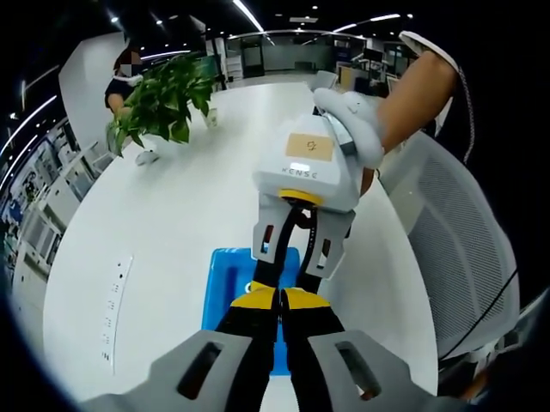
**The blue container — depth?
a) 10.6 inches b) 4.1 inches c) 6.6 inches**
a) 10.6 inches

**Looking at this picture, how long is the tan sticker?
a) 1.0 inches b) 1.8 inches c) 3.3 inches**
a) 1.0 inches

